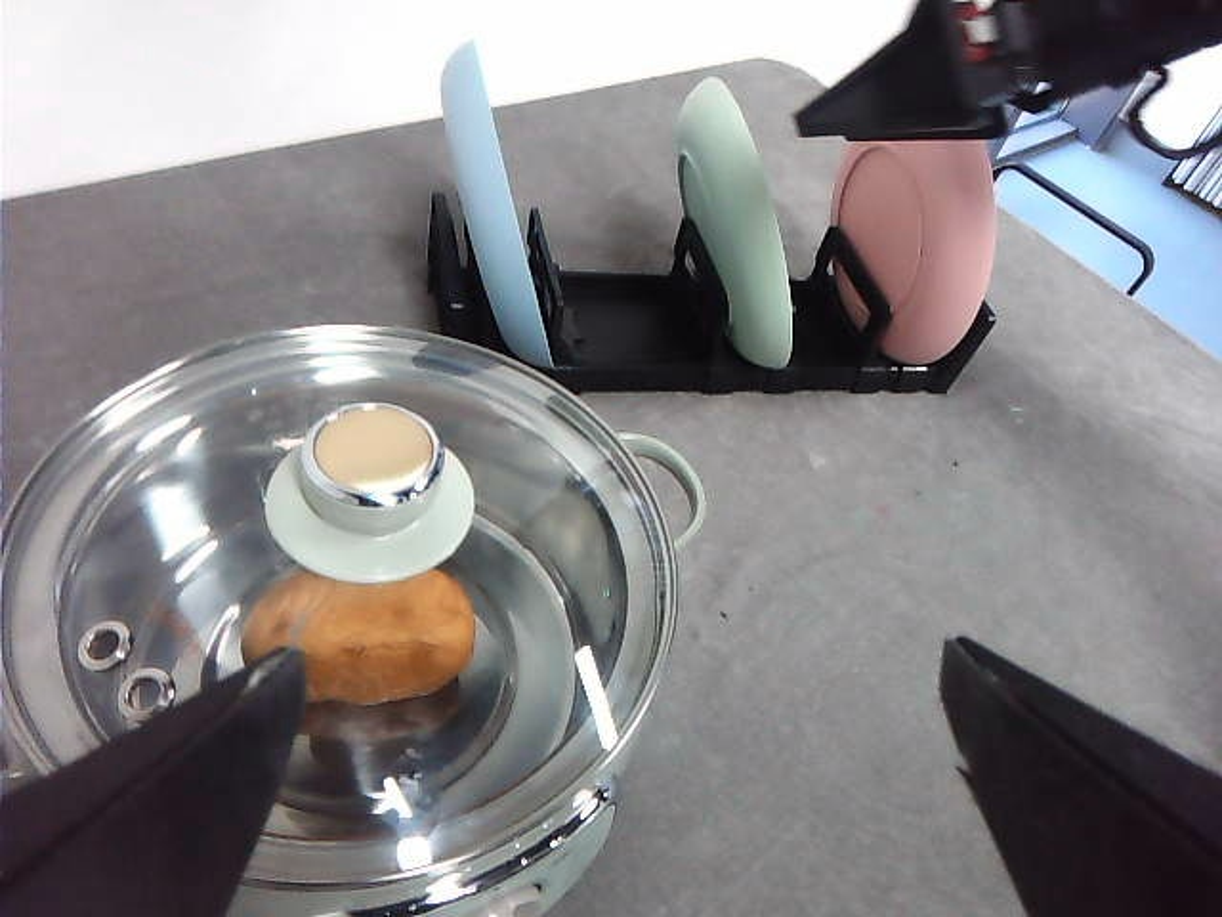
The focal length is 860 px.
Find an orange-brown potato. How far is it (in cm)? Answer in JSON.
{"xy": [365, 640], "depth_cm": 35.4}
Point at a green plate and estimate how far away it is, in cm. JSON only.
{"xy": [736, 218], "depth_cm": 53.5}
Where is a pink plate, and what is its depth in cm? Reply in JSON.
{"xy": [915, 251], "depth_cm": 58.7}
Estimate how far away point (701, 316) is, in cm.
65.3
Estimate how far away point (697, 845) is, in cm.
42.5
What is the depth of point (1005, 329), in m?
0.793
